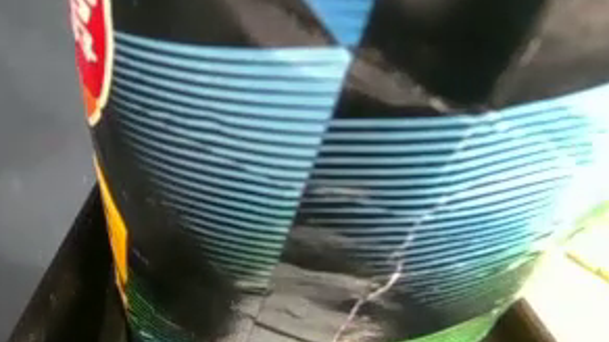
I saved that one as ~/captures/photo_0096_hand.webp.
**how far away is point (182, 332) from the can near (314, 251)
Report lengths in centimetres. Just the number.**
2.3

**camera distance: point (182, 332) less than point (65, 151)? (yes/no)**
Yes

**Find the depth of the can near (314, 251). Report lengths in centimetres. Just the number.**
6.3

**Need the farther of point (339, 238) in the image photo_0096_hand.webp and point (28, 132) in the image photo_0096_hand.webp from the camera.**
point (28, 132) in the image photo_0096_hand.webp

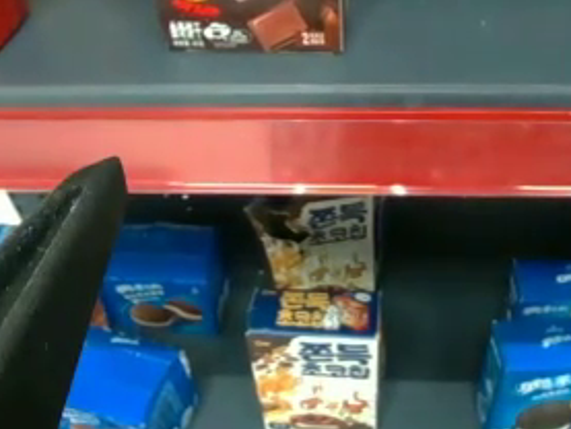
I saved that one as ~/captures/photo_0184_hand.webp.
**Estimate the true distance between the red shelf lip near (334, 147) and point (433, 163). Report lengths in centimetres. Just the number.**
4.7

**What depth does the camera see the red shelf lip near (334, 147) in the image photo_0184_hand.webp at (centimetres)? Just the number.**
31.5

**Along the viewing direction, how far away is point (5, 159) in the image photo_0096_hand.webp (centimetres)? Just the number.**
24.6

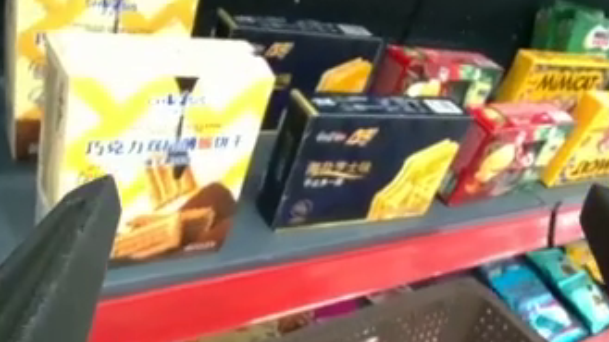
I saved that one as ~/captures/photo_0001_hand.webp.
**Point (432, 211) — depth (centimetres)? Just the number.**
54.0

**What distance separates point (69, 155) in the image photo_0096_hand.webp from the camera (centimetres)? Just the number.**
25.7

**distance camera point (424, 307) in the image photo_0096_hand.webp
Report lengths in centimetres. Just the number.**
6.9

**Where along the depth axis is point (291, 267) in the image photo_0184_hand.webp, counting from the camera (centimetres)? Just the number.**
70.0

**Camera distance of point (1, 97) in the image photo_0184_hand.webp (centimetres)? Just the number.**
33.7

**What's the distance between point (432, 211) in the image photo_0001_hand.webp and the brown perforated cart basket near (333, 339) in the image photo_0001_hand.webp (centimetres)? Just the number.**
14.9

